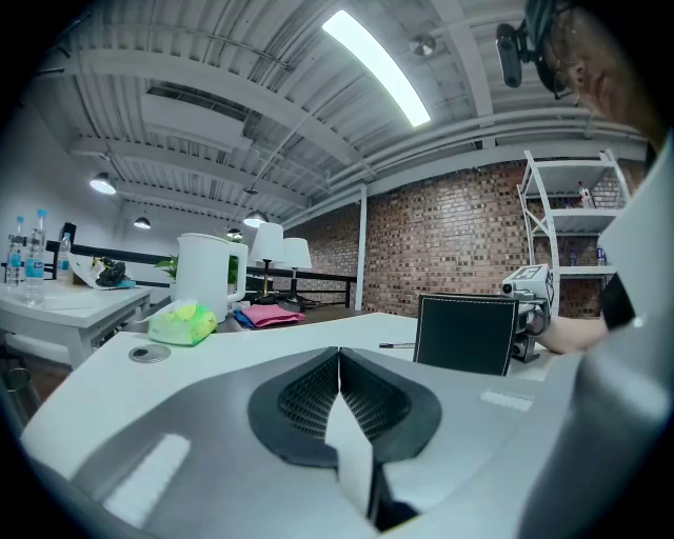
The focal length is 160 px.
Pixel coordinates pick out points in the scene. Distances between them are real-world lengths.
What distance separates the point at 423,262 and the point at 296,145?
9.256ft

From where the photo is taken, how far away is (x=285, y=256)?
848 mm

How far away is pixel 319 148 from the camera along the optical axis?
92.27 inches

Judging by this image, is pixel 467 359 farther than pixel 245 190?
No

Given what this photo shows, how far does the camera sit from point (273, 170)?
9.544 feet

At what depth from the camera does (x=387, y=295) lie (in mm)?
2568

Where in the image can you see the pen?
(399, 345)

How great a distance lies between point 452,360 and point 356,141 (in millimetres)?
2948

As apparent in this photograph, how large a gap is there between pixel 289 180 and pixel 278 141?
120.1cm

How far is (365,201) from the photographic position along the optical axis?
2.839 meters

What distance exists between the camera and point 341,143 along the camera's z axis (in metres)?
2.012

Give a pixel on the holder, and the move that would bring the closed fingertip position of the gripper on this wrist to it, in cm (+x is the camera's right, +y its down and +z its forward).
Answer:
(469,334), offset (14.0, 2.0, 3.1)

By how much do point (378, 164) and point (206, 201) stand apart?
464.7 cm

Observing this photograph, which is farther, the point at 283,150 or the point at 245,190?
the point at 245,190

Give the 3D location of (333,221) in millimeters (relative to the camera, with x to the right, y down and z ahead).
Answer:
(-94, -1100, 3576)

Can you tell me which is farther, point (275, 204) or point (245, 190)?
point (275, 204)

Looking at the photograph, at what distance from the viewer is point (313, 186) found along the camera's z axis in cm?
355.9

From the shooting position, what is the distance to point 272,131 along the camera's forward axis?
189.7 centimetres

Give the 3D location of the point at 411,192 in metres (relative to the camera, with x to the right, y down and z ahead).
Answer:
(1.254, -1.313, 2.409)
